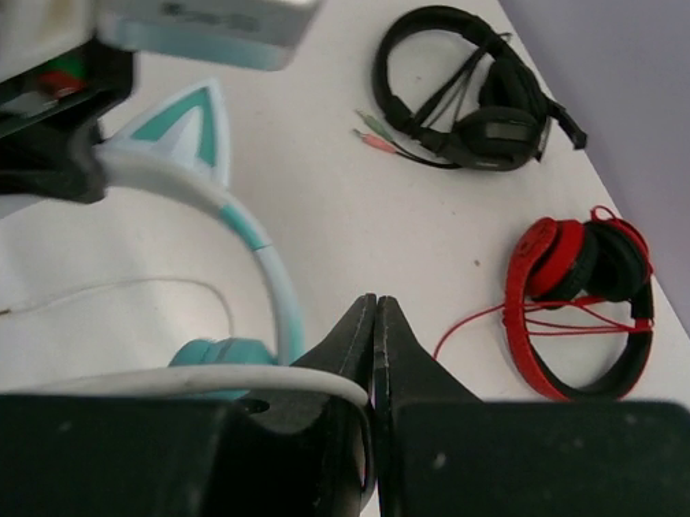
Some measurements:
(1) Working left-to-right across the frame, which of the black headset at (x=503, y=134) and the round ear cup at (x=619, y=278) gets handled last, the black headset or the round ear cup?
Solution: the round ear cup
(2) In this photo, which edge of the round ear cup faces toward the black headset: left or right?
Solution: left
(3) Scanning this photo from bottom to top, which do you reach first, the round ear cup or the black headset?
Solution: the round ear cup
